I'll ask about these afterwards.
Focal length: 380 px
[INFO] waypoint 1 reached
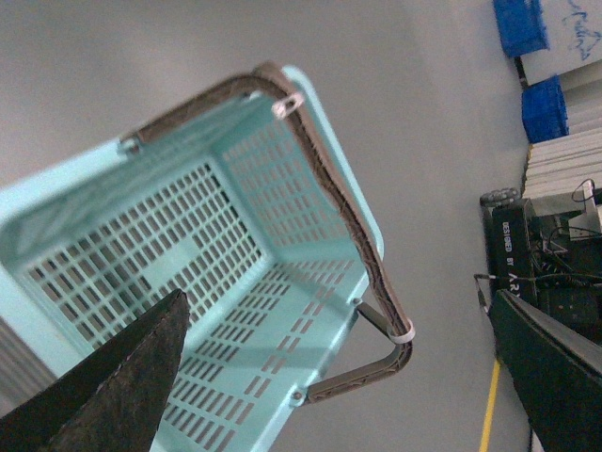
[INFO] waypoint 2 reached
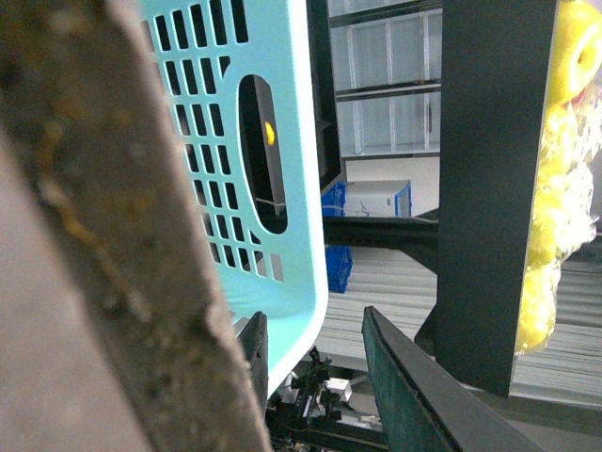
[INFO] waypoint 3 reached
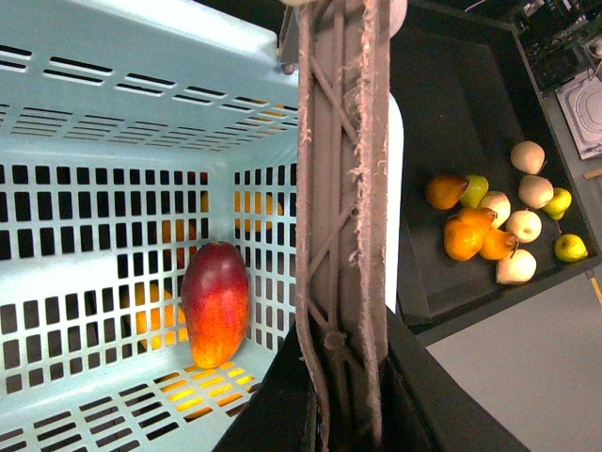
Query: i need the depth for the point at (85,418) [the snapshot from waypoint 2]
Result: 4.2 centimeters from the camera.
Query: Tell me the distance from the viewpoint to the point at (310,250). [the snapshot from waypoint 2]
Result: About 23.5 centimeters.
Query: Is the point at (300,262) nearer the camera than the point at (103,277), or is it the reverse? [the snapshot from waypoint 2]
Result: Closer: the point at (103,277)
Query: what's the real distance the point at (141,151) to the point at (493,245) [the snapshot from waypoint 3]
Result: Roughly 69.9 centimeters in a straight line.
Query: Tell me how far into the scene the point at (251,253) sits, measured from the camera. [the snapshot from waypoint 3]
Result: Maybe 35.8 centimeters.
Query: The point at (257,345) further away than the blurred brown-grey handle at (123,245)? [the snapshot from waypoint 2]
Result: yes
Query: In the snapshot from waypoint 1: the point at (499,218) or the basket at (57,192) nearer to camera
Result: The basket at (57,192) is closer to the camera.
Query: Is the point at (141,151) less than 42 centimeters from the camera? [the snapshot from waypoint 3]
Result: yes
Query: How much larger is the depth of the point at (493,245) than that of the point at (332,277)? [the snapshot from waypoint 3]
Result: The point at (493,245) is 69.1 centimeters farther back.
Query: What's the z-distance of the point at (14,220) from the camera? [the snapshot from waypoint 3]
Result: Close to 27.1 centimeters.
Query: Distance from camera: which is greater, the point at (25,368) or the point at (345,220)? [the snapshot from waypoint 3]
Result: It would be the point at (25,368).
